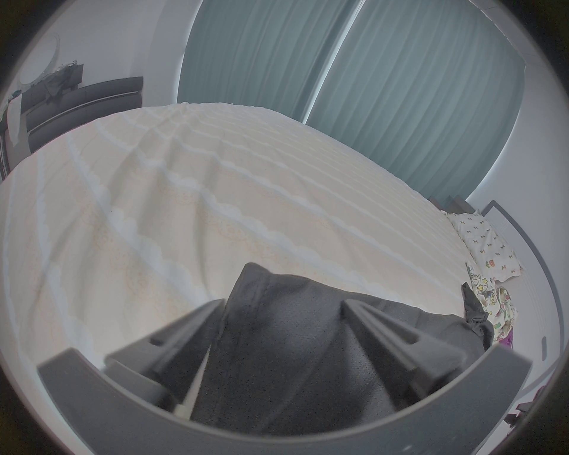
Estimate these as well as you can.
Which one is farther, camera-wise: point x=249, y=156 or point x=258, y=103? point x=258, y=103
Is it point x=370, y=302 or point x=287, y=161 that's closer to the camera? point x=370, y=302
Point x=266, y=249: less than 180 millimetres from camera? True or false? True
